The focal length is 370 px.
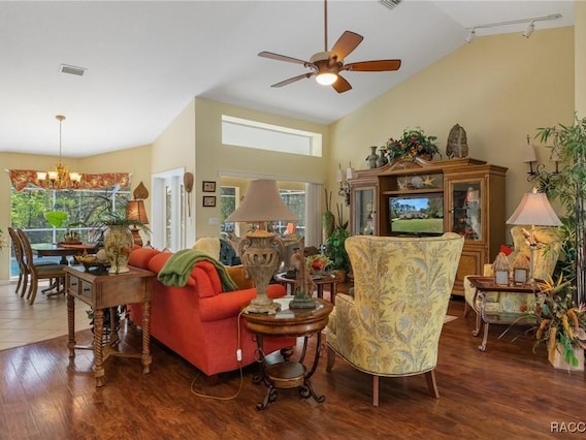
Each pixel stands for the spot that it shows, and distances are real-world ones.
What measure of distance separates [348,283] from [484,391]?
3895 mm

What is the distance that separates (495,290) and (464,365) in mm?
776

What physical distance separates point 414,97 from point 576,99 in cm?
275

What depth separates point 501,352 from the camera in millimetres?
3331

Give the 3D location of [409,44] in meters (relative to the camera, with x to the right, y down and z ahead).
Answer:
(1.62, -2.44, 5.19)

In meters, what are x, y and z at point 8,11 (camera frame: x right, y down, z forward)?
(-2.51, -1.84, 3.33)

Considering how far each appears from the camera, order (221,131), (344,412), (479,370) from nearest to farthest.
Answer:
(344,412) < (479,370) < (221,131)

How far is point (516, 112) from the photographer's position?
501cm

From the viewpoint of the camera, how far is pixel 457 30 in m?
5.06

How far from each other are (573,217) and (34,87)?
236 inches

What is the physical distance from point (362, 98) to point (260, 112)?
1819 millimetres

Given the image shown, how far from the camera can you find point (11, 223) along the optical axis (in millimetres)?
6710

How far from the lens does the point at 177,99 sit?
5.57m

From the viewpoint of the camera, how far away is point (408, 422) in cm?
221

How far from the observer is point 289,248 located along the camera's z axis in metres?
6.02

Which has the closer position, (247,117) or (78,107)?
(78,107)

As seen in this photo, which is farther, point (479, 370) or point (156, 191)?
point (156, 191)

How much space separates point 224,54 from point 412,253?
144 inches

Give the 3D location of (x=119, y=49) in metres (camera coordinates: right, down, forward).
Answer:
(-1.88, -1.85, 4.06)

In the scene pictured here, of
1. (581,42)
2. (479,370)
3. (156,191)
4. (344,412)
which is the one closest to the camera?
(344,412)

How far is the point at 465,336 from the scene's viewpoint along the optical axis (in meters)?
3.78

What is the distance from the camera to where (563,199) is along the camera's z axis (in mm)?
3384

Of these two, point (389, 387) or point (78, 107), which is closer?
point (389, 387)
